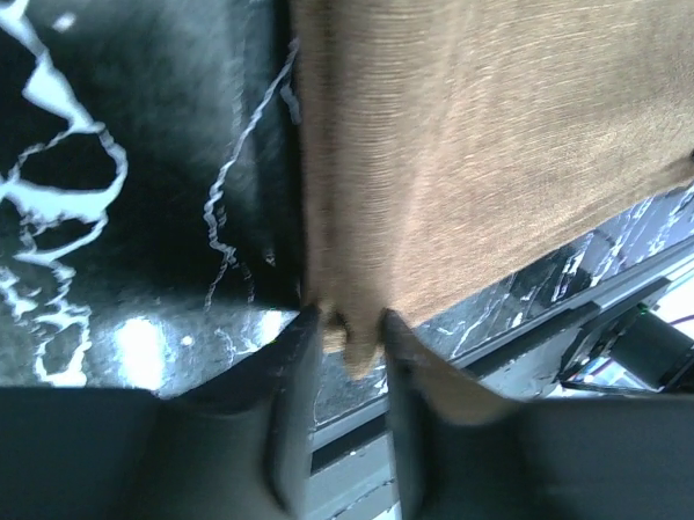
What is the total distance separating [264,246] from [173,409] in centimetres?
8.3

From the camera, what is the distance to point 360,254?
129 millimetres

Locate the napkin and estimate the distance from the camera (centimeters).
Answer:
[505,127], 14.6 centimeters

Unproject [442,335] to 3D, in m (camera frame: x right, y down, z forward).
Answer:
(0.049, 0.039, 0.231)

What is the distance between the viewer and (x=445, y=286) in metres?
0.19

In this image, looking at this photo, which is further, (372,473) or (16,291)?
(372,473)

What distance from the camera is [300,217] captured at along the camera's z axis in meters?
0.13

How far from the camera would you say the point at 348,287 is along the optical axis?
0.448 feet

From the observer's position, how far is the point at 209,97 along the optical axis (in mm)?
94

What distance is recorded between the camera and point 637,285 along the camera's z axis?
0.45m

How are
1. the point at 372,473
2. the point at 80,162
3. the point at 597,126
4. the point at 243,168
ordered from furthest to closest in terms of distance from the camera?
the point at 372,473, the point at 597,126, the point at 243,168, the point at 80,162

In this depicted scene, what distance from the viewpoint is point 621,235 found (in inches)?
12.72

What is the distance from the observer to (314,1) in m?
0.09

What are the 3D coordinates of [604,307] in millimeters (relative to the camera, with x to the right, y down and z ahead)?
(240, 44, 414)

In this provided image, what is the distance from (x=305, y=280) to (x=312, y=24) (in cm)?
7.4

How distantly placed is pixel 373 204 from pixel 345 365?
0.226 ft

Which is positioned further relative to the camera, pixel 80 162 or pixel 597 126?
pixel 597 126
